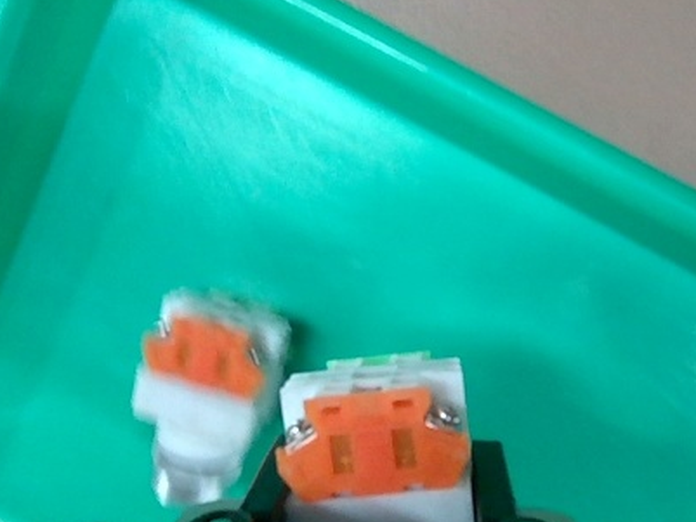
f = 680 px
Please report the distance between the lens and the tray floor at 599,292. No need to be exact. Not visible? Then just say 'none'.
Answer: Roughly 20 cm.
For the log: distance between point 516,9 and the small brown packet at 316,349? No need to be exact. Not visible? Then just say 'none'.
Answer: none
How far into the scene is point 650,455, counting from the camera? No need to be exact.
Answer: That's 21 cm.
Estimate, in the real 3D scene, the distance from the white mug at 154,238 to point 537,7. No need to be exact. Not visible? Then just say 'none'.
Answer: none
